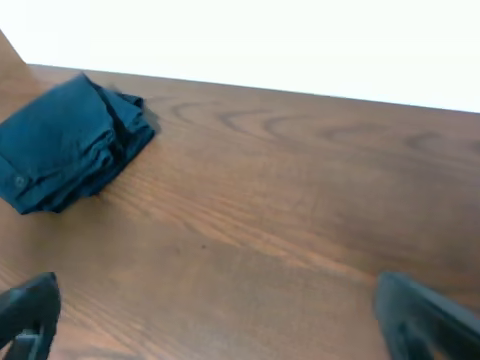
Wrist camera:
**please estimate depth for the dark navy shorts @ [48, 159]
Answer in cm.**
I'd estimate 56.6 cm.

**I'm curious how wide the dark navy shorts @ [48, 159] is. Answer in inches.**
I'd say 13.1 in.

